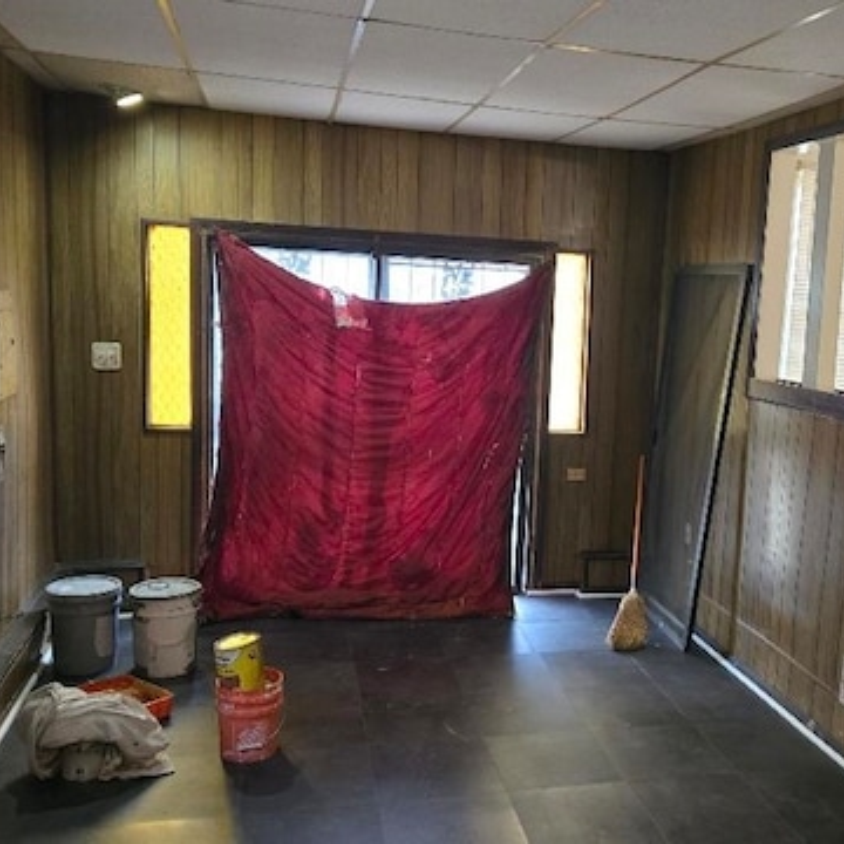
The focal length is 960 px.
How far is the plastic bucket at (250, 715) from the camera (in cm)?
329.1
